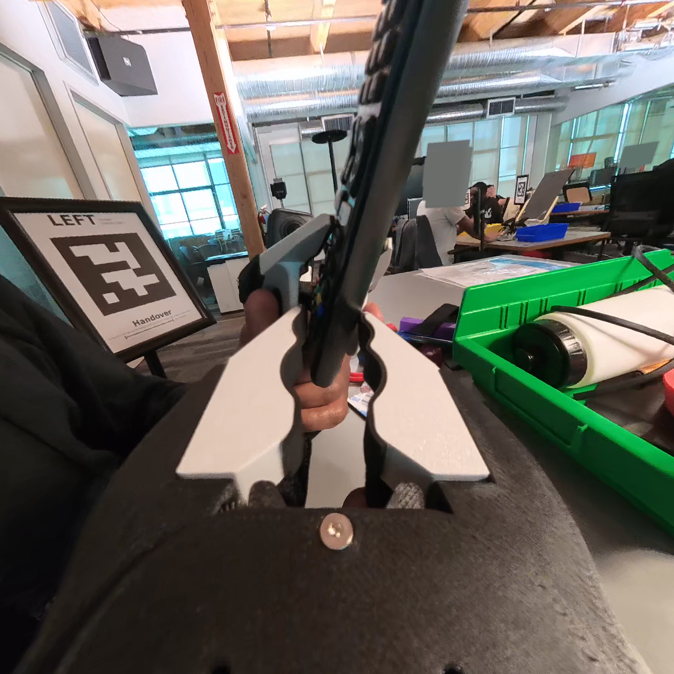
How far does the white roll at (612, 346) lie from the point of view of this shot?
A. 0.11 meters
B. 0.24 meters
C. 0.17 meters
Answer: B
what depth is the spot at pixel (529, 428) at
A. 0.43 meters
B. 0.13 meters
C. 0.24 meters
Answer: C
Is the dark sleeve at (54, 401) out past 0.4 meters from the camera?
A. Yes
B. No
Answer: B
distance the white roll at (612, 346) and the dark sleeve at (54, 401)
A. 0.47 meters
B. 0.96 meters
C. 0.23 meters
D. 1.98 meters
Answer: A
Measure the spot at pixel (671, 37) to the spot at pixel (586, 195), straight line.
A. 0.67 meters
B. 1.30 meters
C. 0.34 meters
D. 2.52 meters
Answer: D
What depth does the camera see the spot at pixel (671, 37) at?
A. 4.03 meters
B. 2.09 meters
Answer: A
